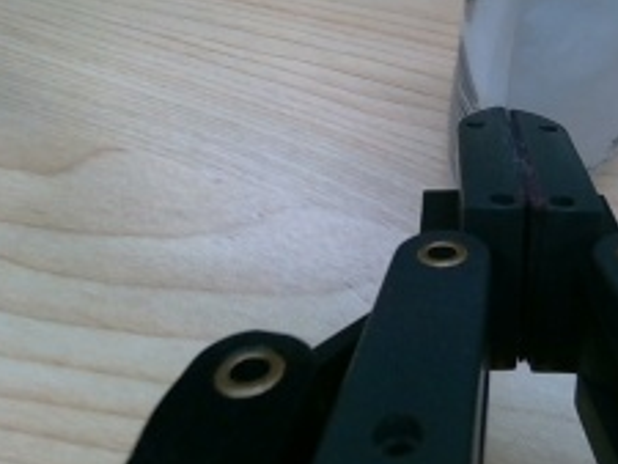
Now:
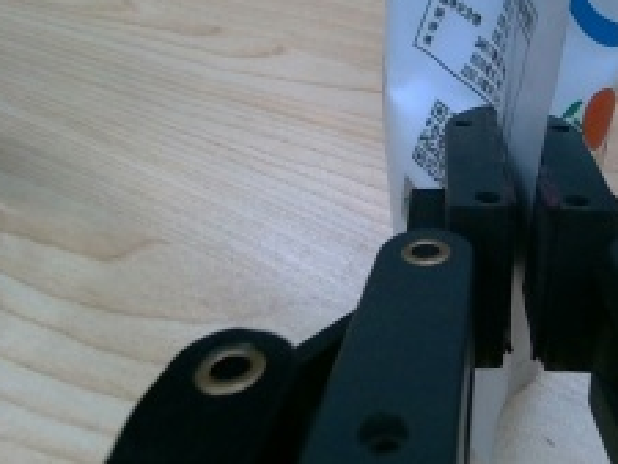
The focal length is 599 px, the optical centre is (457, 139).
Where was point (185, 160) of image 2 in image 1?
[133, 58]
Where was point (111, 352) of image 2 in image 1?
[71, 277]
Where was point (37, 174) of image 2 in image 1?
out of view
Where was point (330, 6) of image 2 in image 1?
out of view
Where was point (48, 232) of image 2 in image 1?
out of view
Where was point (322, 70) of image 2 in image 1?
out of view
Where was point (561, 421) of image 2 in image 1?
hidden
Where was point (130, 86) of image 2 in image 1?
out of view
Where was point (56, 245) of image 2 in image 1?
out of view
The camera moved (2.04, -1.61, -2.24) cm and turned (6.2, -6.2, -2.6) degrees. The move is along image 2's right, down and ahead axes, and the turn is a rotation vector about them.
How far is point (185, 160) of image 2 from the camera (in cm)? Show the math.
In image 1: (133, 58)
Lens distortion: small
Without the rotation = (133, 58) rotated by (-6.2, 6.2, 2.6) degrees = (217, 113)
Disparity in y = 113 - 160 = -47 px
Pixels from centre = 113 - 139 = -26 px
Depth = (focal length · move down - pixels from centre · move ahead) / disparity = (599 · (-1.61) - (-26) · (-2.24)) / (-47) = (-964.39 - 58.24) / (-47) = -1022.63 / (-47) = 21.8 cm
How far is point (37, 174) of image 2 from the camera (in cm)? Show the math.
In image 1: out of view, so can't triangulate
Estimated depth ≈ 20.7 cm
